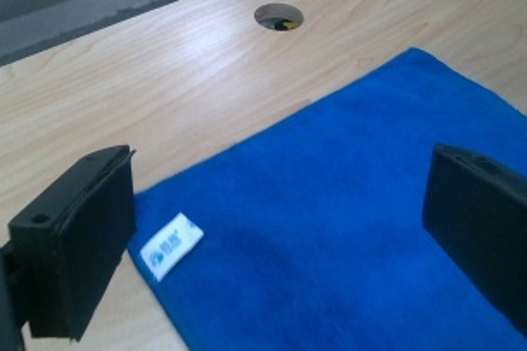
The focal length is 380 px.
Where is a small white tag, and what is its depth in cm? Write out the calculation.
Location: (170, 242)
Edge pixels: (148, 266), (191, 224)
Size in the image = sqrt((191 - 148)^2 + (266 - 224)^2) = 60 px
True size ≈ 3.3 cm
Distance = focal length * true size / size in the image = 380 * 3.3 / 60 = 20.9 cm
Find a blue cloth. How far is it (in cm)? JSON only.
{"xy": [315, 270], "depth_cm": 20.9}
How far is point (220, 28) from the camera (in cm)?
35.8
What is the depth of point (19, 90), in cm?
29.7
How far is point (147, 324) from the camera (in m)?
0.19
